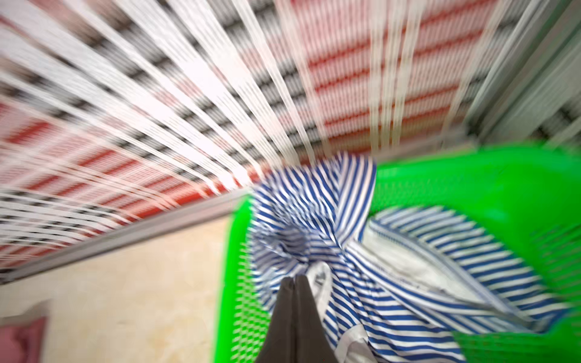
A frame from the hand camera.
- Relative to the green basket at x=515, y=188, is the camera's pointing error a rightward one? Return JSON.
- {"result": "no"}
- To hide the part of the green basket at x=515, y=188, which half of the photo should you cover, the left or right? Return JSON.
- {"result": "right"}
